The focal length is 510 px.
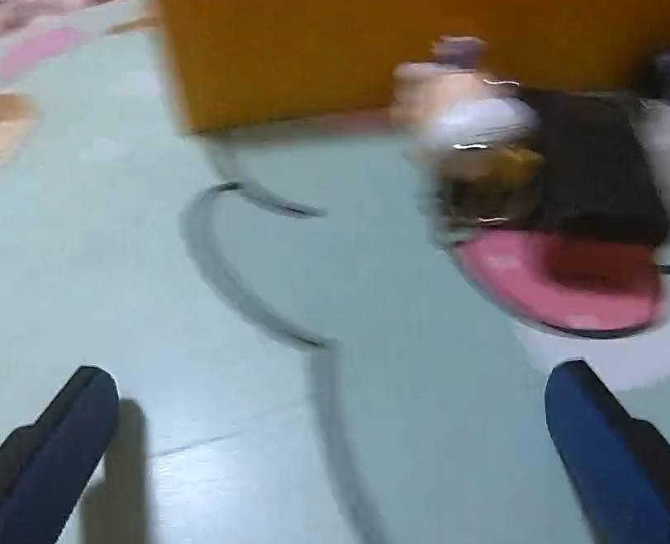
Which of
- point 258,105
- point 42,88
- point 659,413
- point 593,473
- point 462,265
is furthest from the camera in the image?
point 42,88

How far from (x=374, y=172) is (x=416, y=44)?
0.048 meters

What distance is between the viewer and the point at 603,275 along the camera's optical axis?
0.425ft

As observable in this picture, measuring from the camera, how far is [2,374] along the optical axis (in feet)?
0.396

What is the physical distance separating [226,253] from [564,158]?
9.9 centimetres

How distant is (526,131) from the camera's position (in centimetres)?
13.3

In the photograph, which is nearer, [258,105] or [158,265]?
[158,265]

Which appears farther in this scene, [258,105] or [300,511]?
[258,105]

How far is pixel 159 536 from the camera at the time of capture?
0.097 m

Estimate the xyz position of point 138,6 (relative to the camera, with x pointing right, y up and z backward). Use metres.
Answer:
(-0.119, 0.157, -0.260)

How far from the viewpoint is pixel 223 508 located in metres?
0.102

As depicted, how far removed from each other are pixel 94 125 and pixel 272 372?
137 mm

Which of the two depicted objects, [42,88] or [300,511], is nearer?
[300,511]

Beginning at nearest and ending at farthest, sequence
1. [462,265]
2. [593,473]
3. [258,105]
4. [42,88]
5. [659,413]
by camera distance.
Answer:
[593,473] → [659,413] → [462,265] → [258,105] → [42,88]

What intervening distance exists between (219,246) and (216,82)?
60mm

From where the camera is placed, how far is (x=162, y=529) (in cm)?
9.8

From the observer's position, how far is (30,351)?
126 mm

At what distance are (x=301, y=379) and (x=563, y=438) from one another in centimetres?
6.3

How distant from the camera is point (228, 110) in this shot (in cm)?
17.5

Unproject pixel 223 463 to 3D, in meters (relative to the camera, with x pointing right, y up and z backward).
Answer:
(-0.025, -0.044, -0.109)

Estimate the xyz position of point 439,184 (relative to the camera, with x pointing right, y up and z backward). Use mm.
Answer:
(32, 27, -153)

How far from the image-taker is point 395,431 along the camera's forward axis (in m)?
0.113

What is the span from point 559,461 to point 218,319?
0.093 metres
